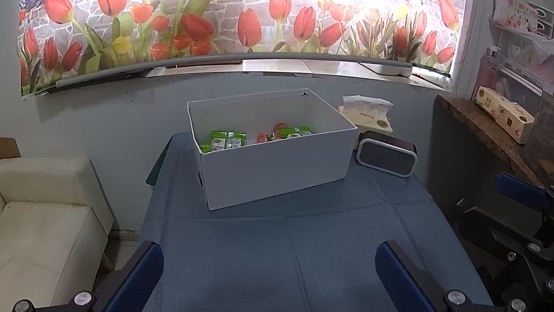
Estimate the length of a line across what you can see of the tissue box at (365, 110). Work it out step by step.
Real size ≈ 8.5 cm
Endpoints: (364, 133), (366, 96)
Apparent size = √((366 - 364)² + (133 - 96)²) = 37 px
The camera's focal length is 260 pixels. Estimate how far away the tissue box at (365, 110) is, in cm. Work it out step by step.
Depth = focal length × real size / apparent size = 260 × 8.5 / 37 = 59.7 cm
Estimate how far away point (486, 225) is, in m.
0.098
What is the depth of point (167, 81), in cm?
65.0
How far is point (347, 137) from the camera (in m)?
0.457
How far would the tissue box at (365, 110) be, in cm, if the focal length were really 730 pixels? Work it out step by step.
Depth = focal length × real size / apparent size = 730 × 8.5 / 37 = 167.7 cm
